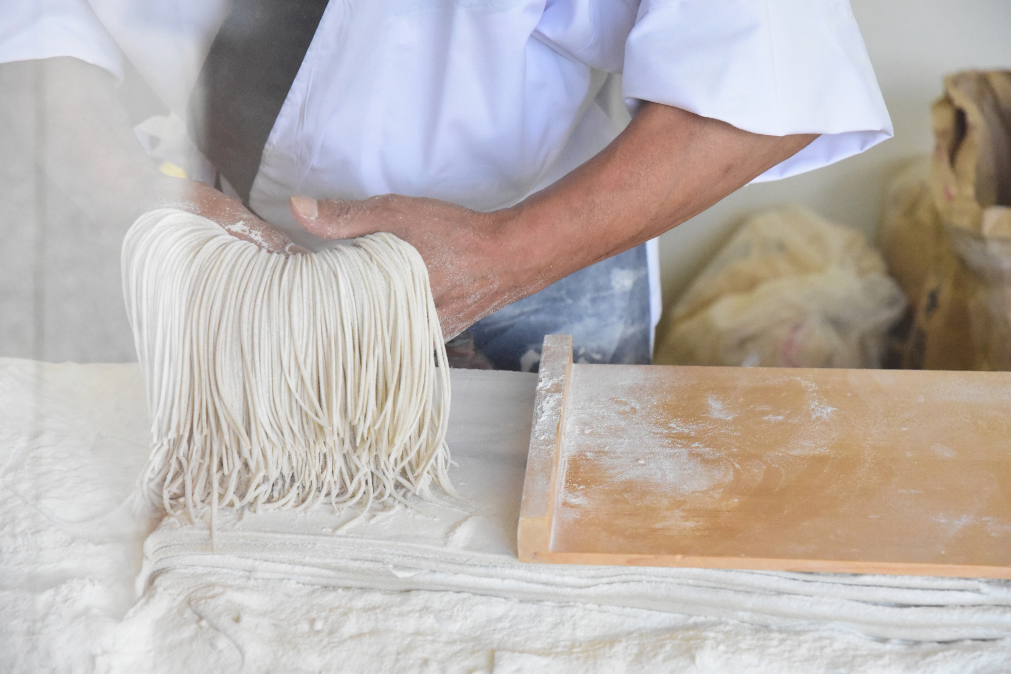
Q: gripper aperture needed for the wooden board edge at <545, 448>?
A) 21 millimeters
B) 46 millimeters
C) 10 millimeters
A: A
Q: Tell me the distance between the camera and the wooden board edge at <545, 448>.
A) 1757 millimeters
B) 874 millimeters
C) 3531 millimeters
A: B
